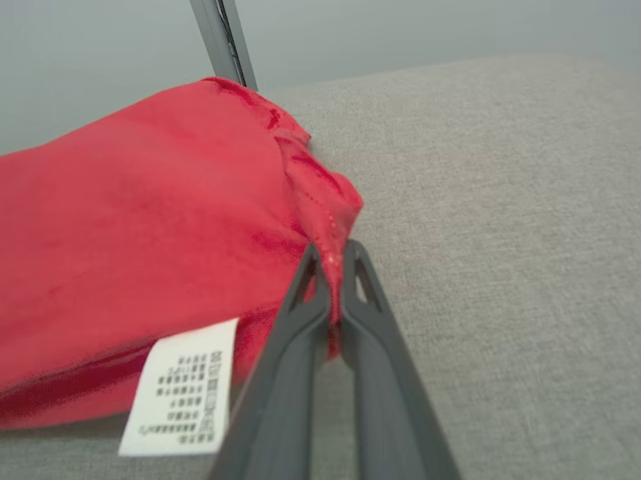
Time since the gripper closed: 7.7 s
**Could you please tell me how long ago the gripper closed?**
7.7 s ago.

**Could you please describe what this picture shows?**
A dark two-fingered gripper is pinching a piece of red fabric with a white printed tag, above a grey textured surface.

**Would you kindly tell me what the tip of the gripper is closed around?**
Part of the red fabric.

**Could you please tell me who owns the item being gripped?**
Sorry, the photo can't tell me that.

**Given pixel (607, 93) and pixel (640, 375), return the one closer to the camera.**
pixel (640, 375)

